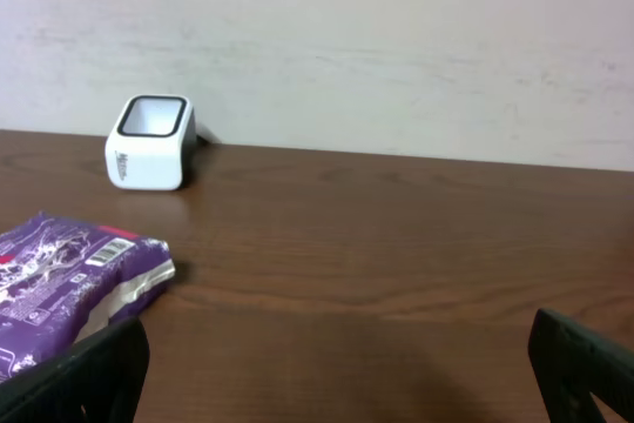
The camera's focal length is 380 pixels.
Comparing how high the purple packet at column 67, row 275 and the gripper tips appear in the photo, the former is higher.
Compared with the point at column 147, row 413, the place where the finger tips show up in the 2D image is higher.
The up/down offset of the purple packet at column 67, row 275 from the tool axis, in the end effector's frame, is 75 mm down.
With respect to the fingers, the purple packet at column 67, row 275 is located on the left.
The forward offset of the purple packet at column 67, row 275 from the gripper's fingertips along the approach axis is 140 mm.
